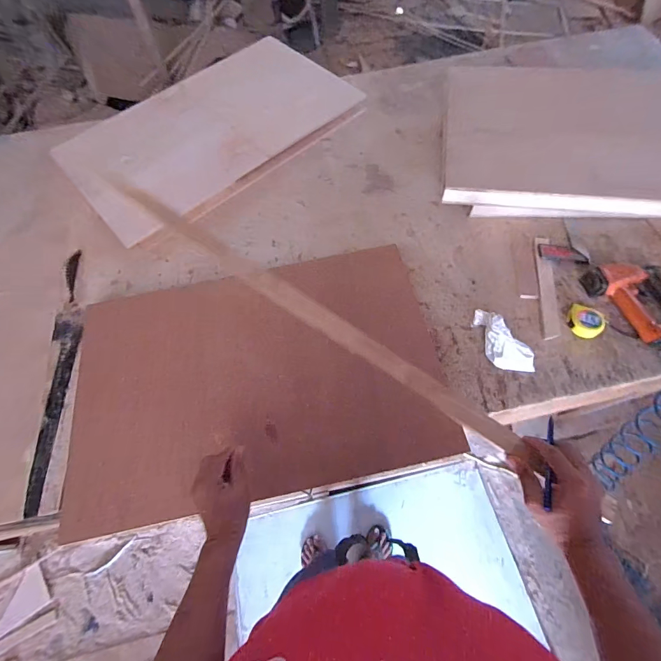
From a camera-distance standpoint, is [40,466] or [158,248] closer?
[40,466]

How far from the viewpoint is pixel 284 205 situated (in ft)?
3.263

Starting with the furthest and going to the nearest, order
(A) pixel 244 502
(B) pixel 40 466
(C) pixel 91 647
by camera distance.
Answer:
(C) pixel 91 647 > (B) pixel 40 466 > (A) pixel 244 502

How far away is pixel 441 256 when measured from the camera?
0.890 m

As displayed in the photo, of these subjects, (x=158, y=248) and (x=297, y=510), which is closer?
(x=158, y=248)

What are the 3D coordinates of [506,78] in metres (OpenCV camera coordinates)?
(0.514, -0.738, 1.046)

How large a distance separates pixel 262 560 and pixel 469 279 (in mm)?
1170

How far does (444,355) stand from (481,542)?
90.5 centimetres

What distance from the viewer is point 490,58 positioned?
120.6 centimetres

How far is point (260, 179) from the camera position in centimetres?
102.9

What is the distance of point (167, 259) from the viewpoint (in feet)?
3.017

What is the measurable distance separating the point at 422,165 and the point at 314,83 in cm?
49.7

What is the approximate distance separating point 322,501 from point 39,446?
93.3 cm

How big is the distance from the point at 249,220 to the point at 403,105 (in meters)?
0.641

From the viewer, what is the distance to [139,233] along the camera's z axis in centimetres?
91.3

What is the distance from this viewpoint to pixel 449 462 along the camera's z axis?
136.7 centimetres

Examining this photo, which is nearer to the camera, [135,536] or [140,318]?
[140,318]

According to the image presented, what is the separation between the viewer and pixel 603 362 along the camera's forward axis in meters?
0.742

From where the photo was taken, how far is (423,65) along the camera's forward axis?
117.4 cm

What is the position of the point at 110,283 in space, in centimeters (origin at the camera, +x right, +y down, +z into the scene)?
(-54.7, -11.6, 89.0)

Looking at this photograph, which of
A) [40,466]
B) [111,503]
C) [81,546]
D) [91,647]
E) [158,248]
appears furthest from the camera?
[81,546]

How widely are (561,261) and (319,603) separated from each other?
844mm

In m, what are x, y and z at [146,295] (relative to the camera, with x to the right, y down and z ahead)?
(-0.407, -0.077, 0.793)
